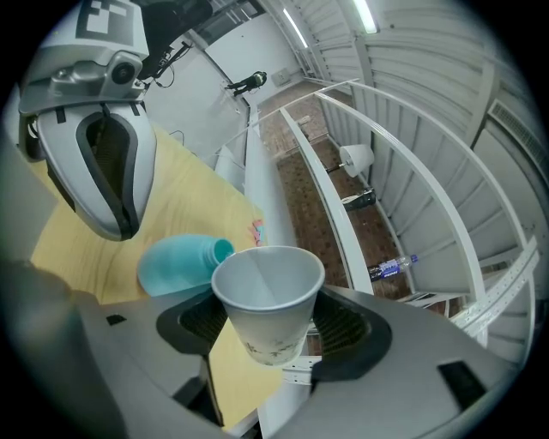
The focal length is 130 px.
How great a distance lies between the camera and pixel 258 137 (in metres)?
1.441

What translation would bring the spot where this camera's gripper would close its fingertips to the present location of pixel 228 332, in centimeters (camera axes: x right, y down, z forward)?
(-7.6, 16.5, 9.4)

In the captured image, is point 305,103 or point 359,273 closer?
point 359,273

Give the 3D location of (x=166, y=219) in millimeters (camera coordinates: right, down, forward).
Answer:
(-177, -3, 185)

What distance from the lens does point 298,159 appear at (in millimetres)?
1651

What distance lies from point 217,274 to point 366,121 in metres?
0.968

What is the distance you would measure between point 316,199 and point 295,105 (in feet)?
9.377

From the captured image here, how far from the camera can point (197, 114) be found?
1.594 metres

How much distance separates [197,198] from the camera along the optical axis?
0.260 m

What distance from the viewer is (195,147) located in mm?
1408

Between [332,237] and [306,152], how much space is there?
0.721m

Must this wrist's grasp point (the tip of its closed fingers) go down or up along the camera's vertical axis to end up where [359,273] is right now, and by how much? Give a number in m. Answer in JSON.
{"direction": "down", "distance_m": 0.105}

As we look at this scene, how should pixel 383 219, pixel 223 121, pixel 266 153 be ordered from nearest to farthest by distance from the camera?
pixel 383 219 < pixel 266 153 < pixel 223 121

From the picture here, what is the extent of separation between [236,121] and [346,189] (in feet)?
10.521

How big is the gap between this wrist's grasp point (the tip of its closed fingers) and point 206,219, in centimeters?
21.4

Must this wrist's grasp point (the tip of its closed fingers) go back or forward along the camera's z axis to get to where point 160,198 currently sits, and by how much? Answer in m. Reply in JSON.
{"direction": "forward", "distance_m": 0.077}

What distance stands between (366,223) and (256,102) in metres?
5.855

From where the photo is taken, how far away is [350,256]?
14.50 inches

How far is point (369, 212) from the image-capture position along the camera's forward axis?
95.0 cm

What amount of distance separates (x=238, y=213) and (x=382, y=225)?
3.621ft

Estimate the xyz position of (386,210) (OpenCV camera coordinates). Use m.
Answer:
(0.891, -0.080, 0.809)

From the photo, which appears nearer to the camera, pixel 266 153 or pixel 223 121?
pixel 266 153

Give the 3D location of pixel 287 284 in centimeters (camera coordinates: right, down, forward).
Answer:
(1.3, 5.1, 9.8)

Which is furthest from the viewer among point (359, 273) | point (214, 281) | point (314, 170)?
point (314, 170)

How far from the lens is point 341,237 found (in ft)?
1.333

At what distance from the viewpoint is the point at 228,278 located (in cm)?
8.9

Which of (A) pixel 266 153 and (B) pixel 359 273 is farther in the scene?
(A) pixel 266 153
